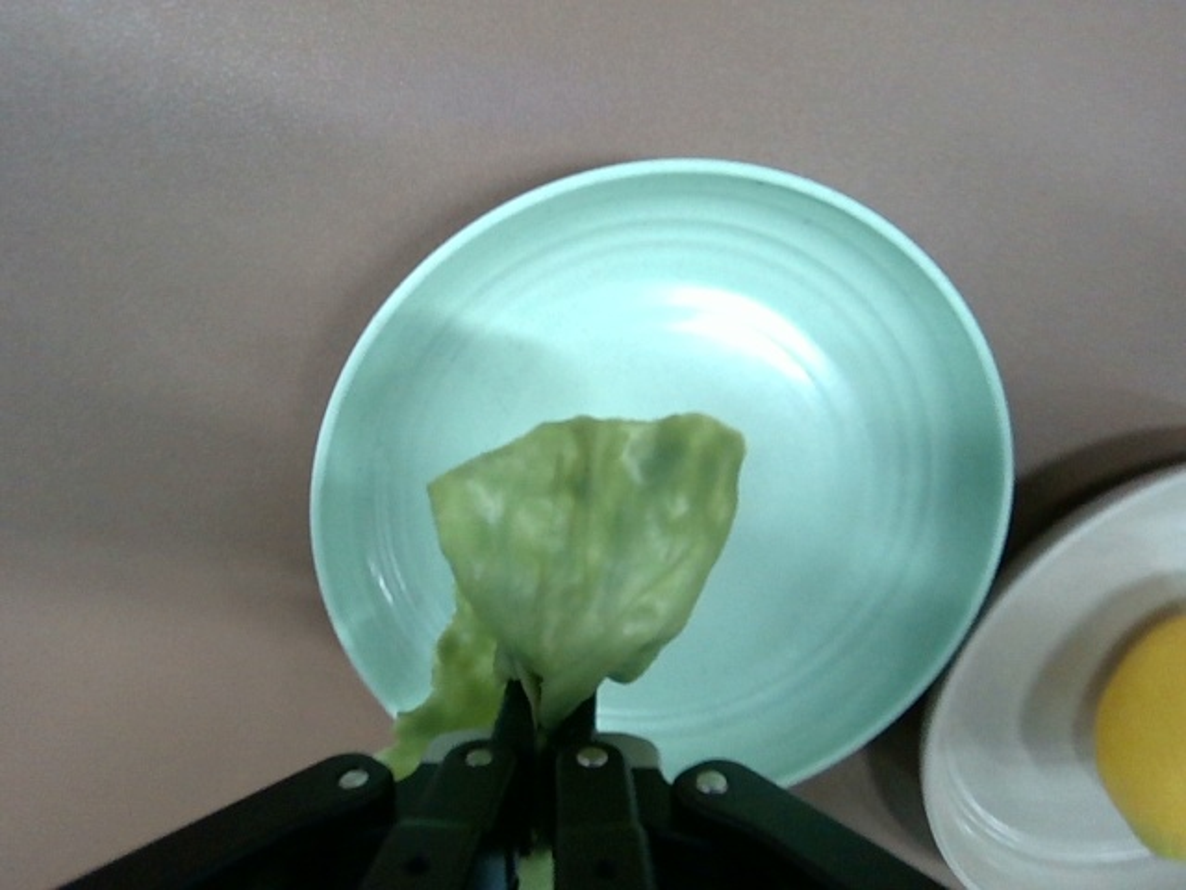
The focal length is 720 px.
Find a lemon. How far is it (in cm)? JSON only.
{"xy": [1151, 742], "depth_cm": 21.2}
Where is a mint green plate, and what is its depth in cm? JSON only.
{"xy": [834, 427], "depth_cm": 21.5}
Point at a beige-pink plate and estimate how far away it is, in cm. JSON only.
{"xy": [1009, 779], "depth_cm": 25.4}
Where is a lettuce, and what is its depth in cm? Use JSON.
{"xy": [584, 555], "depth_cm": 13.2}
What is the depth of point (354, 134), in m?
0.19
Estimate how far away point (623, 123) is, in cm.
19.4
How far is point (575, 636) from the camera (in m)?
0.14
